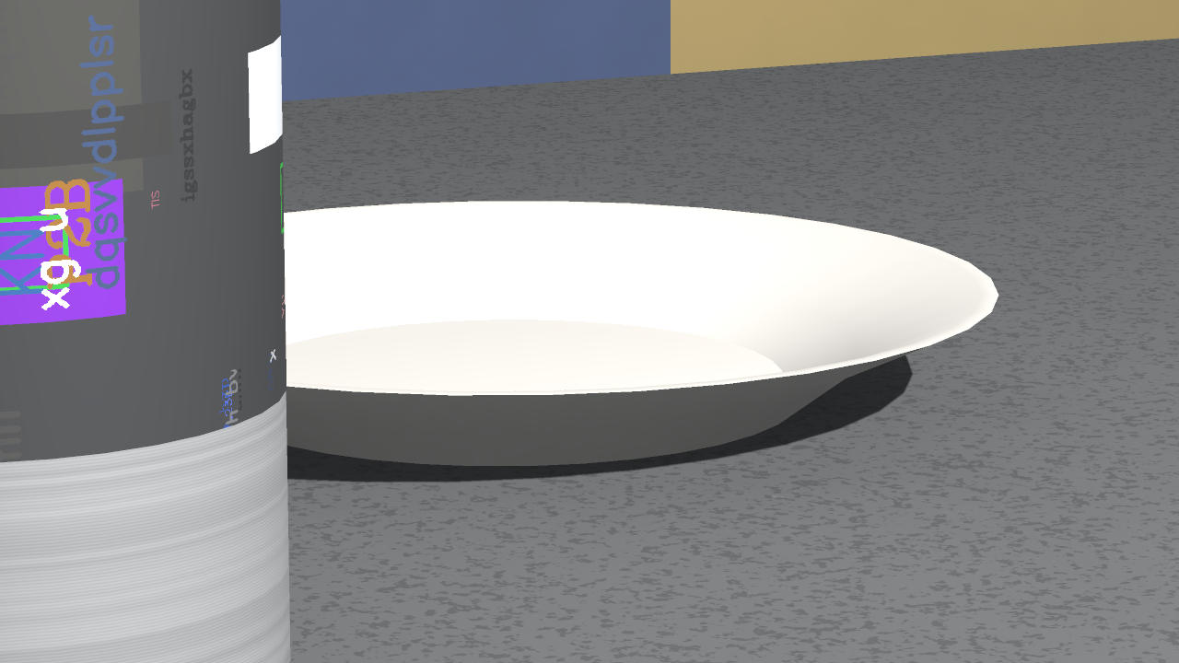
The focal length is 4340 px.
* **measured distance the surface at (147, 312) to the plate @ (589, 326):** 26.2 cm
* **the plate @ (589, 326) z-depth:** 83.5 cm
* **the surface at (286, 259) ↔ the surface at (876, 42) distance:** 312.7 cm
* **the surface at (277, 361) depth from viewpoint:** 60.8 cm
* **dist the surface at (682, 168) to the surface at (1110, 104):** 14.9 cm
